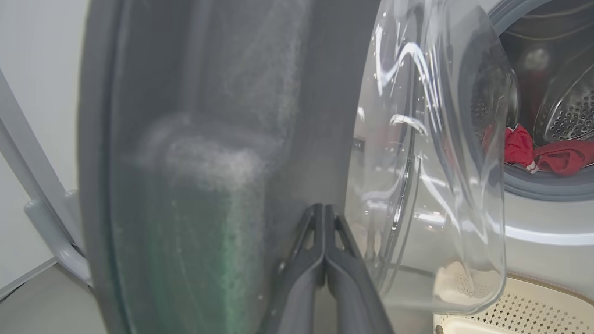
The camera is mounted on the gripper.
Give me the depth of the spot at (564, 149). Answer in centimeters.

41.8

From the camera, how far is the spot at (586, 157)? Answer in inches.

15.7

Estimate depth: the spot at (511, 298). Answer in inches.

18.5

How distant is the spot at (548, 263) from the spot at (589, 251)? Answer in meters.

0.060

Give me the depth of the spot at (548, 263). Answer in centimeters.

42.5

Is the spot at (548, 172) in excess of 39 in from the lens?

No

